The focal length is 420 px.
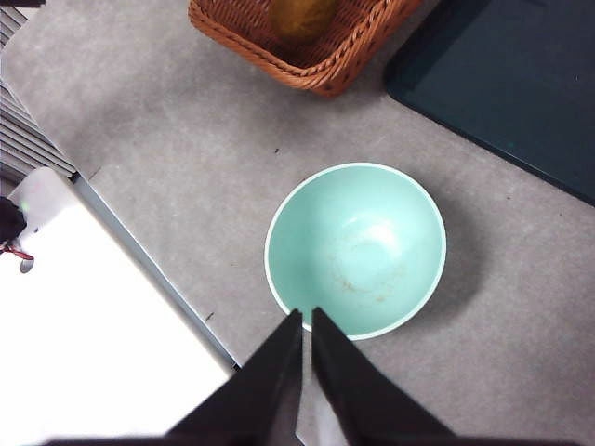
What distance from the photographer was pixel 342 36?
1.302 ft

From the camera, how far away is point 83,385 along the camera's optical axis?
1.196 ft

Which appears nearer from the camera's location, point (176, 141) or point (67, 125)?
point (176, 141)

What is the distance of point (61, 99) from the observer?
51.9 cm

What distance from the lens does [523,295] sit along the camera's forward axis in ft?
0.918

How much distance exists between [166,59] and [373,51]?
24.7 cm

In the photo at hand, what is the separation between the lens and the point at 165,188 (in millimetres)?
415

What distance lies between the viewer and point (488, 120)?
325 mm

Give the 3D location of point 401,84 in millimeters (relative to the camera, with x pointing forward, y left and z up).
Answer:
(363, -83, 119)

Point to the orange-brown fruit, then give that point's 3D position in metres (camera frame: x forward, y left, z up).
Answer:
(299, 17), at (0.367, 0.004, 0.179)

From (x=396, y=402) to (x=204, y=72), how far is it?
0.443m

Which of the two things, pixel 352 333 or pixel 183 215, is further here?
pixel 183 215

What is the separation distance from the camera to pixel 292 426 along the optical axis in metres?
0.099

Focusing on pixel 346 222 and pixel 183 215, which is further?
pixel 183 215

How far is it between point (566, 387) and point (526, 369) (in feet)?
0.076

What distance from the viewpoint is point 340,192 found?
31.5 cm

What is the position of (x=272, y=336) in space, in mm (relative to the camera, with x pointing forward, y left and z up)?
(102, 8, -28)

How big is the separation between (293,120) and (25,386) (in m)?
0.348
